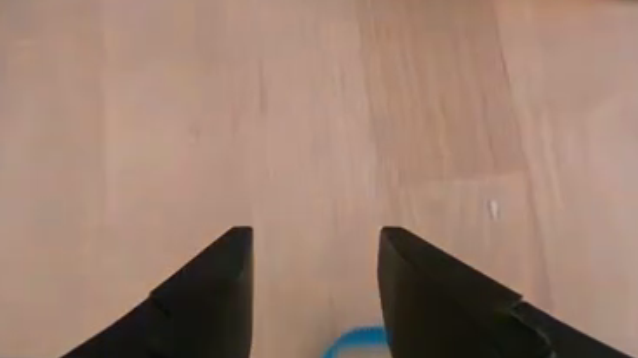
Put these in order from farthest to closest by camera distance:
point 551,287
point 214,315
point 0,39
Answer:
point 0,39
point 551,287
point 214,315

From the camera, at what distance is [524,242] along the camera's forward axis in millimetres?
184

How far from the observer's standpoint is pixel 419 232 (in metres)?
0.18

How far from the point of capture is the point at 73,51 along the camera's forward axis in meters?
0.20

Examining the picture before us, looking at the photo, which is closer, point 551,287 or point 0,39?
point 551,287

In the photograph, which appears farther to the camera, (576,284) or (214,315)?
(576,284)

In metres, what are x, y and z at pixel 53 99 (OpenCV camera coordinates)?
(-0.099, -0.029, 0.198)

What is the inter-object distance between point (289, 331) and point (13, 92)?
5.27 inches

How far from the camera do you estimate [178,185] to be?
19.1 cm

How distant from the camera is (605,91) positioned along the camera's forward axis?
0.19 m

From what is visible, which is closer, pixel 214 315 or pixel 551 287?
pixel 214 315

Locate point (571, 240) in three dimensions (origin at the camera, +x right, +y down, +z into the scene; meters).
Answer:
(0.077, 0.019, 0.183)

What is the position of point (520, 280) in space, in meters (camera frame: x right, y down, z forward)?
(0.061, 0.031, 0.182)

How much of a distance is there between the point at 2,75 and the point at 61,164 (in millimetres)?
45

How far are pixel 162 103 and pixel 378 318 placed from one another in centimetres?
10.4

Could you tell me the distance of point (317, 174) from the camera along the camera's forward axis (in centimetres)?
19.0

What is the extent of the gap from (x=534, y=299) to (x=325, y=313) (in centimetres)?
6.4

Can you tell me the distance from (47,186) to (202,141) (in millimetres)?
59

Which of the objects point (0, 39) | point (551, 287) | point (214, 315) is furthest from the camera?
point (0, 39)

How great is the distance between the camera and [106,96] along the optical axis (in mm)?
198

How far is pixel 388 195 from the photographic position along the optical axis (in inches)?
7.39

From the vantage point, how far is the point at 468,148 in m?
0.19

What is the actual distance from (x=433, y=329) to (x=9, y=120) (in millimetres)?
180
